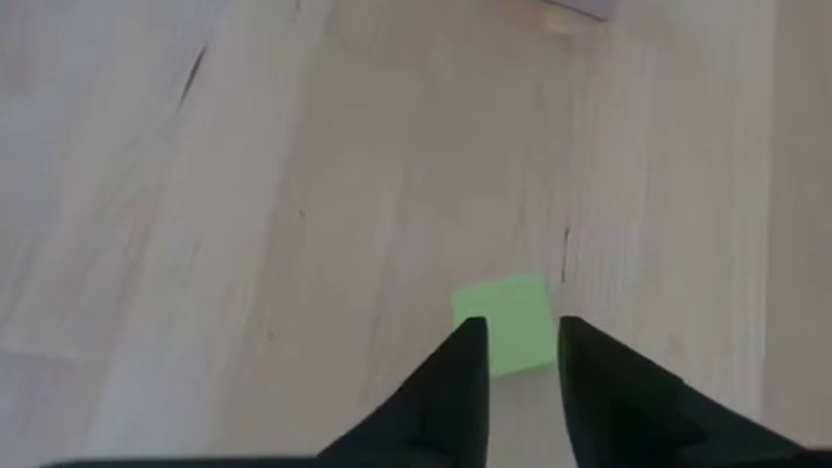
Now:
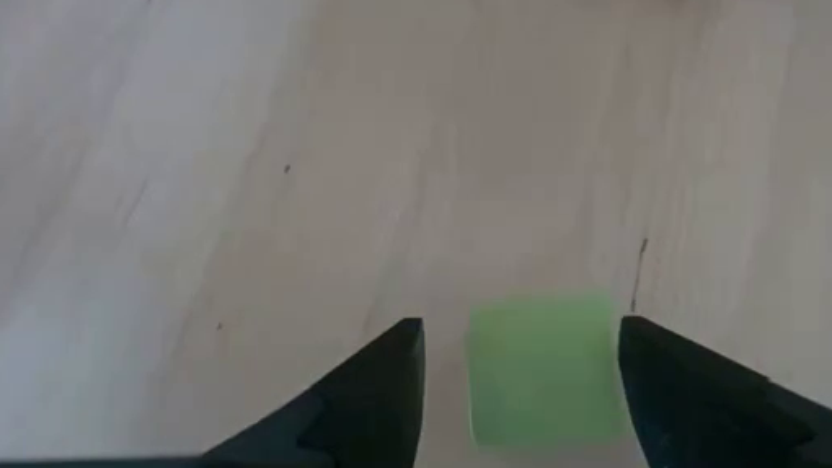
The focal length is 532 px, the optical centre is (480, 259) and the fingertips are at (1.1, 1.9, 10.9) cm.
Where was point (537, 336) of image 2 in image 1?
[496, 306]
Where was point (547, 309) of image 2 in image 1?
[501, 286]
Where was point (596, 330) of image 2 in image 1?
[537, 297]
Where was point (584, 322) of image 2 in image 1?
[529, 292]
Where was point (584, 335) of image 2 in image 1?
[529, 302]
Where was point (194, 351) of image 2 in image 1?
[252, 360]
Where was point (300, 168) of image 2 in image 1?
[310, 214]
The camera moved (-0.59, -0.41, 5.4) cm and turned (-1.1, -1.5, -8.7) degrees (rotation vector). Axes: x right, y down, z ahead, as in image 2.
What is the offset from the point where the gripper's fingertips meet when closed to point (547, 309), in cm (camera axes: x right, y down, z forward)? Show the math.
In image 1: (501, 286)
Lens distortion: small
Corrected for the turn = (501, 286) rotated by (1.1, 1.5, 8.7) degrees = (511, 280)
Shift in x = 511 - 547 = -36 px
Pixels from centre = 511 - 480 = 31 px
Depth = (focal length · move right - pixels from centre · move ahead) / shift = (532 · (-0.59) - 31 · 5.4) / (-36) = (-313.88 - 167.4) / (-36) = -481.28 / (-36) = 13.4 cm
Right of the camera = (x - centre x) · depth / focal length = (547 - 480) · 13.4 / 532 = 1.7 cm
Down from the camera = (y - centre y) · depth / focal length = (309 - 259) · 13.4 / 532 = 1.3 cm
Offset = (right, down, depth) - fingertips = (1.7, 1.3, 13.4) - (1.1, 1.9, 10.9) = (0.6, -0.6, 2.5) cm
Between the fingers? no
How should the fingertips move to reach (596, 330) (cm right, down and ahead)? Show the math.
In image 1: (537, 297)
Lens distortion: small
Corrected for the turn = (537, 297) rotated by (1.1, 1.5, 8.7) degrees = (545, 296)
Shift in x = 545 - 596 = -51 px
Pixels from centre = 545 - 480 = 65 px
Depth = (focal length · move right - pixels from centre · move ahead) / shift = (532 · (-0.59) - 65 · 5.4) / (-51) = (-313.88 - 351) / (-51) = -664.88 / (-51) = 13.0 cm
Right of the camera = (x - centre x) · depth / focal length = (596 - 480) · 13.0 / 532 = 2.8 cm
Down from the camera = (y - centre y) · depth / focal length = (330 - 259) · 13.0 / 532 = 1.7 cm
Offset = (right, down, depth) - fingertips = (2.8, 1.7, 13.0) - (1.1, 1.9, 10.9) = (1.7, -0.2, 2.1) cm
Between the fingers? no
